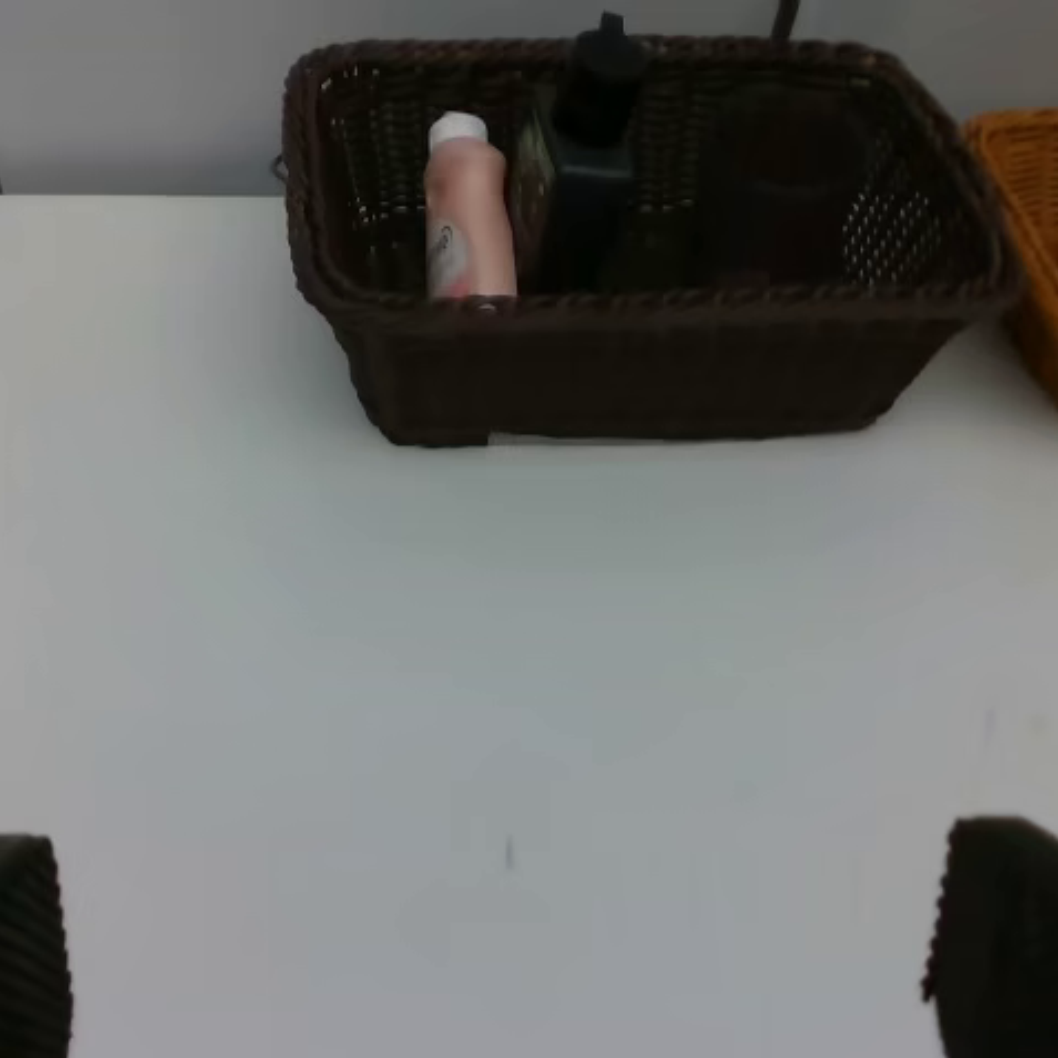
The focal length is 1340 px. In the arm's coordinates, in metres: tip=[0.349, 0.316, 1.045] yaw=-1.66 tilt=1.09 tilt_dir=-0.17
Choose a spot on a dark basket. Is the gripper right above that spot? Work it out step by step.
Dark basket: at (670, 367)
Going straight down, the gripper lands: below the image
Offset right in the image ≈ 0.124 m
Offset up in the image ≈ 0.346 m
Image right, in the arm's axes = (cos(yaw), sin(yaw)) = (cos(-1.66), sin(-1.66)) = (-0.089, -0.996)
Image up, in the arm's axes = (-sin(yaw), cos(yaw)) = (0.996, -0.089)
Move = offset right × image right + offset up × image up = 0.124 × (-0.089, -0.996) + 0.346 × (0.996, -0.089) = (0.334, -0.154) m
New position = tip + move = (0.349, 0.316) + (0.334, -0.154) = (0.683, 0.162) m
Distance to move = √(0.334² + (-0.154)²) = 0.368 m
Lined up (within 0.02 m)? 0.368 ≥ 0.02, so no
